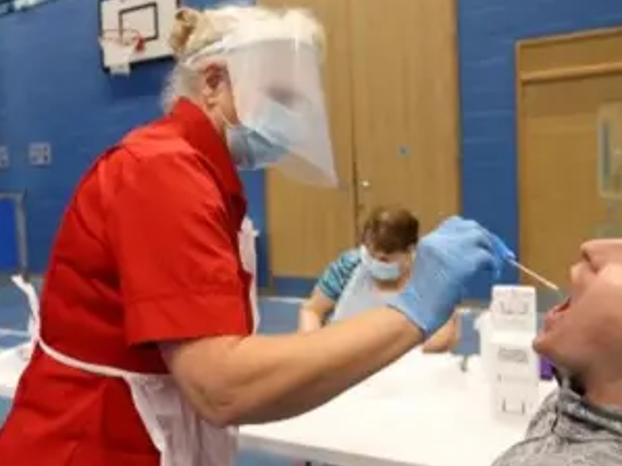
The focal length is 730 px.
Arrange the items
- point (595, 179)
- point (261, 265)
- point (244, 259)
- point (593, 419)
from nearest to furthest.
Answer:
point (593, 419)
point (244, 259)
point (595, 179)
point (261, 265)

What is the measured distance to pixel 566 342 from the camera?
890 mm

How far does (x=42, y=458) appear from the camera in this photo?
955 millimetres

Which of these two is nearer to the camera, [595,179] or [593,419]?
[593,419]

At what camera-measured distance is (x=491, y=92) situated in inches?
212

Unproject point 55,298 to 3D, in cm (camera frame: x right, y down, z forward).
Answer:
(-35, 9, 95)

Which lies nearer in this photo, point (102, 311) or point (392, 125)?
point (102, 311)

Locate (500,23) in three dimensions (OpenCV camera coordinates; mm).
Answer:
(1277, -1447, 5312)

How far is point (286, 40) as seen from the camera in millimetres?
1123

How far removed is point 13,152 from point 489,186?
5.22 metres

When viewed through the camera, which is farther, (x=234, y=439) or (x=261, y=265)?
(x=261, y=265)

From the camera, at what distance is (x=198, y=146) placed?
3.21ft

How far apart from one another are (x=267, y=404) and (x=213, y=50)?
0.54 meters

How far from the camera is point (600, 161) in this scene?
17.0ft

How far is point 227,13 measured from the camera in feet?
3.59

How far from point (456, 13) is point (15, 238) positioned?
4962 mm

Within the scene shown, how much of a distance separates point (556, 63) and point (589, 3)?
41 cm

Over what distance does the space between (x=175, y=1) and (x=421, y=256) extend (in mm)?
5950

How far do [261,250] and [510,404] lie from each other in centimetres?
482

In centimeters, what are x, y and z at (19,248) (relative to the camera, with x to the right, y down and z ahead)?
(-316, 17, 752)

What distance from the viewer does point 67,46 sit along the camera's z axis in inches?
284

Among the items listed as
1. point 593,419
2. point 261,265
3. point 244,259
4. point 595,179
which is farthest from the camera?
point 261,265

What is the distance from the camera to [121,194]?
34.1 inches
